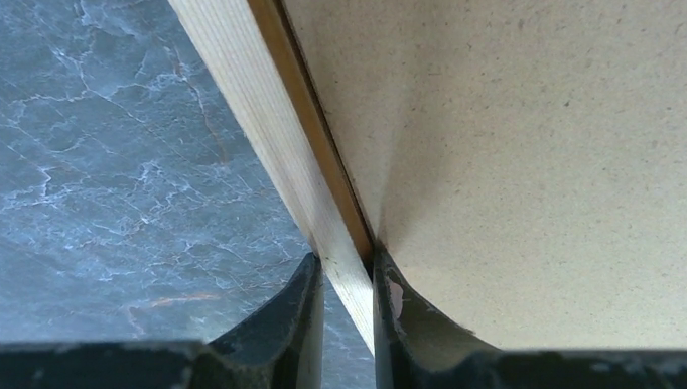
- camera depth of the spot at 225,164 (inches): 5.6
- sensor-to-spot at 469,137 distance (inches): 4.1
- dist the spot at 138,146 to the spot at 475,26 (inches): 4.4
